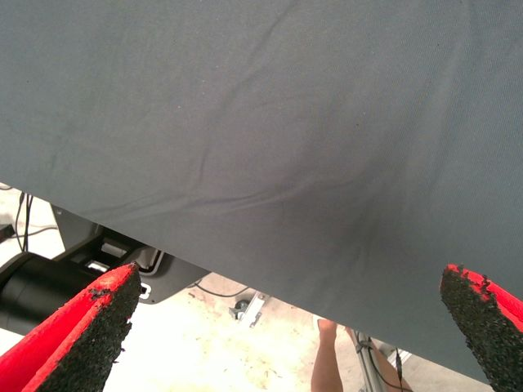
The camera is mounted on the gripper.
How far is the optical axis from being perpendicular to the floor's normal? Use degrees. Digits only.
72

